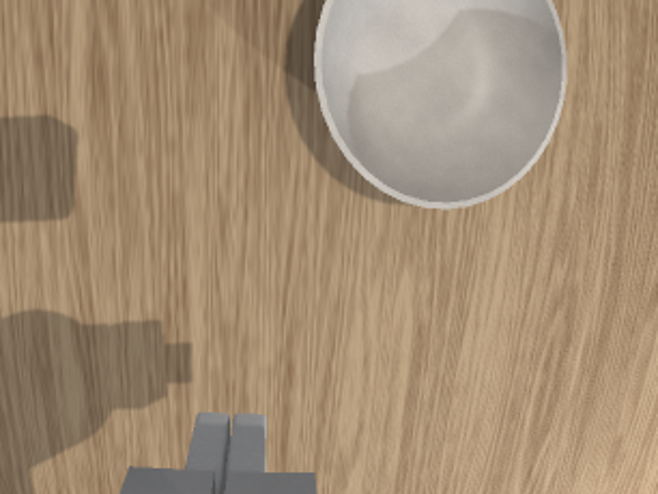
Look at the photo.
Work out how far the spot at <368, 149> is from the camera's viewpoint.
~289 millimetres
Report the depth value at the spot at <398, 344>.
~343 millimetres
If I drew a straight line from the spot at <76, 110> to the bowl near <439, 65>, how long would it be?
~170 millimetres
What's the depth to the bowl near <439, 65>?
~304 millimetres
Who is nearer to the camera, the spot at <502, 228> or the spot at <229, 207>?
the spot at <229, 207>
